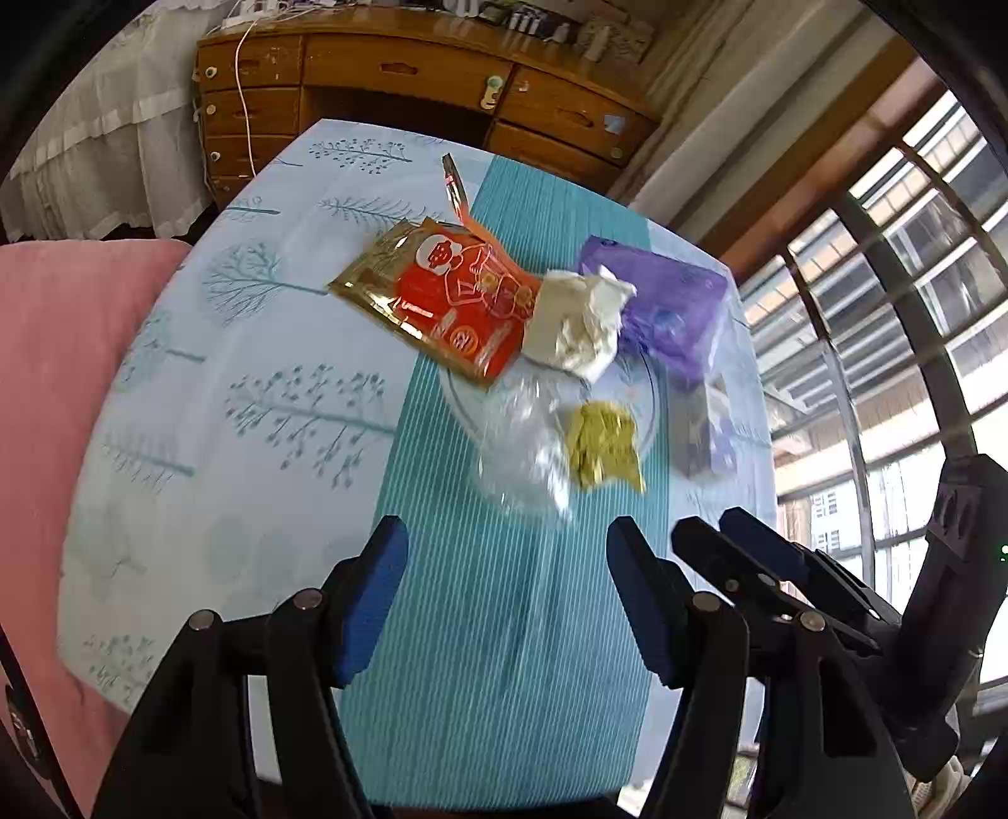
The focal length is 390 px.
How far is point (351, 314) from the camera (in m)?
0.269
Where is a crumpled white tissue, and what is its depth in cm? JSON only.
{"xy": [580, 322], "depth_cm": 24.8}
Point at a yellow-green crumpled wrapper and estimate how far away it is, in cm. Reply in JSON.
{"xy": [602, 445], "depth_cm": 25.5}
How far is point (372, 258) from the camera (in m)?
0.283
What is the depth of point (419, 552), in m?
0.228
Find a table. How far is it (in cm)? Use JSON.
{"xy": [208, 504], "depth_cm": 19.0}
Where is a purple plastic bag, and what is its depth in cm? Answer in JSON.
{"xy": [662, 303], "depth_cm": 30.9}
